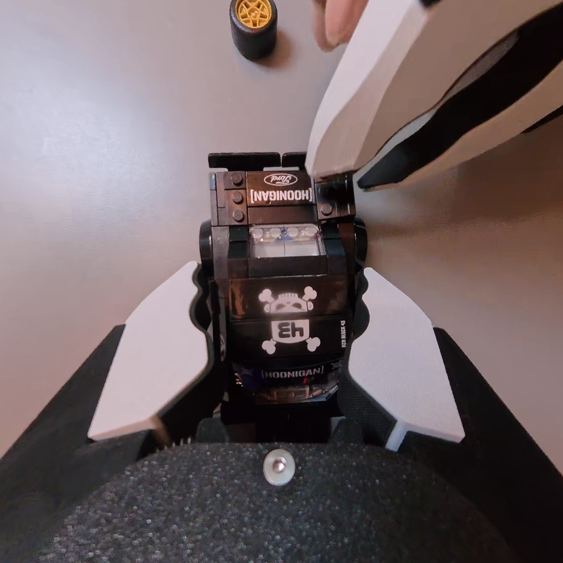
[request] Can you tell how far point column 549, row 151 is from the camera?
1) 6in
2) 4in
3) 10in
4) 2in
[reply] 1
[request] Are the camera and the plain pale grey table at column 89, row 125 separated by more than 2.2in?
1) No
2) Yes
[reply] 2
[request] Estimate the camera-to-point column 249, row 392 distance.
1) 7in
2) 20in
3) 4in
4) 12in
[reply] 3
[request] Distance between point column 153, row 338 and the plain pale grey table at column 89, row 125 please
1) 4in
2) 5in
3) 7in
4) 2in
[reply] 2
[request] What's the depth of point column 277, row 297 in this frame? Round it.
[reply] 4in
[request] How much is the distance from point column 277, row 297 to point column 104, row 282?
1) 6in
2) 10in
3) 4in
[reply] 3
